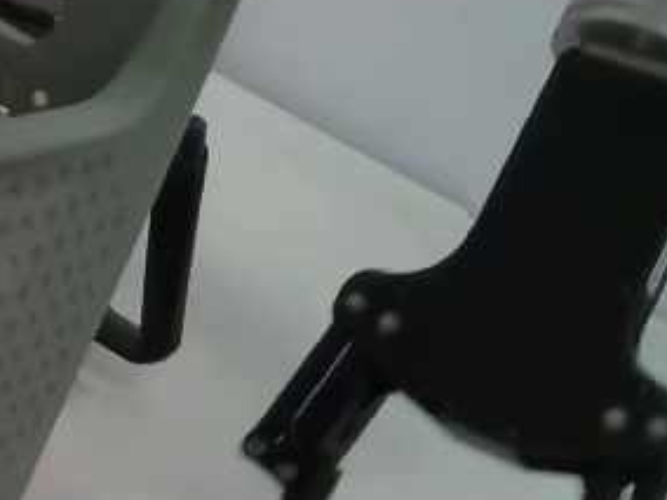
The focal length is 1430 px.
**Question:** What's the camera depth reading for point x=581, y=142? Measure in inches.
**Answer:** In camera coordinates, point x=581, y=142 has a depth of 14.2 inches.

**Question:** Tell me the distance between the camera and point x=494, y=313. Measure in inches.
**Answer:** From where the picture was taken, point x=494, y=313 is about 13.8 inches away.

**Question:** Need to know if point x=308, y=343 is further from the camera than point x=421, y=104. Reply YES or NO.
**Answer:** NO

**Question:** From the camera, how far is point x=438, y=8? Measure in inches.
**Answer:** The distance from the camera to point x=438, y=8 is 37.2 inches.

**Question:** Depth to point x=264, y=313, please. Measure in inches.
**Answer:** The photo places point x=264, y=313 at a depth of 25.6 inches.

